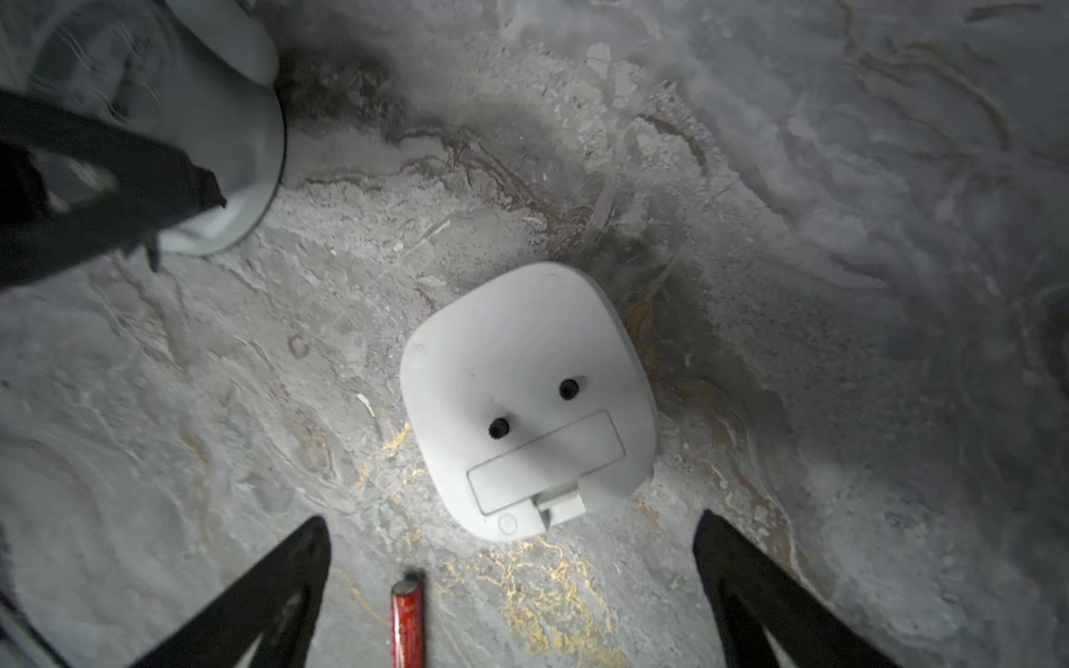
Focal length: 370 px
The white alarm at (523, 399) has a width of nine centimetres.
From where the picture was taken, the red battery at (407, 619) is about seventeen centimetres away.
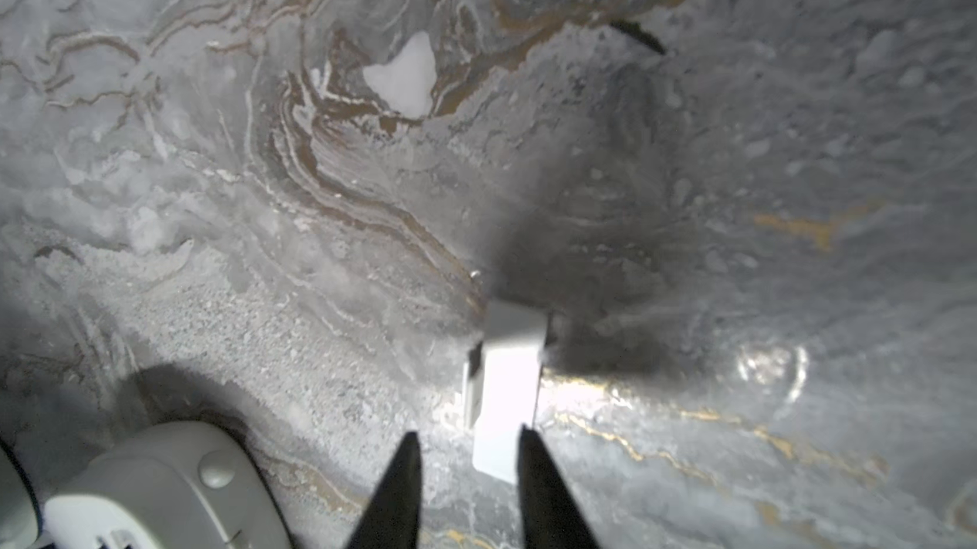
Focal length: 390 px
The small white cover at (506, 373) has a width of two centimetres.
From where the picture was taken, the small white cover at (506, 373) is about twelve centimetres away.
